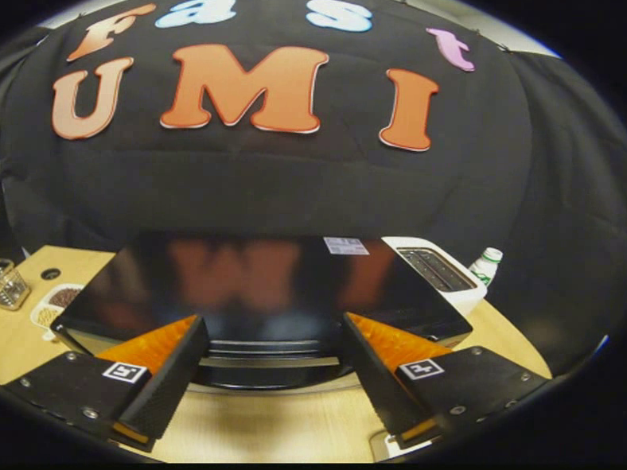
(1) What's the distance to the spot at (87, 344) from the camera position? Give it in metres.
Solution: 0.133
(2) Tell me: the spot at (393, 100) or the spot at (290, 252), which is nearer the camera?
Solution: spot at (290, 252)
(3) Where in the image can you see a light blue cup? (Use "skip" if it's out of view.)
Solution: skip
